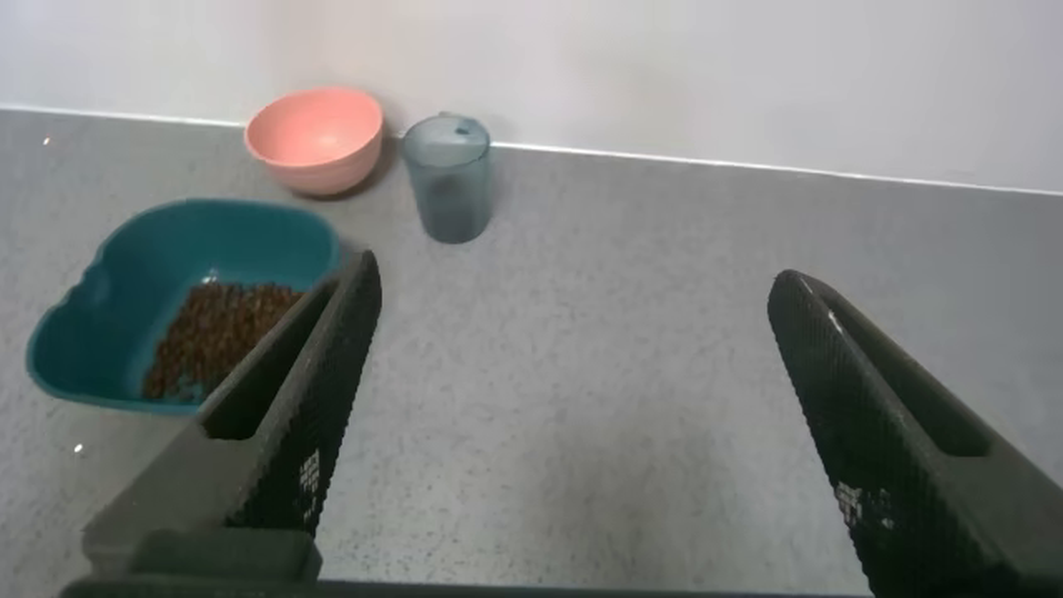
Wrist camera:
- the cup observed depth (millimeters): 561
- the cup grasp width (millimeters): 73
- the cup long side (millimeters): 132
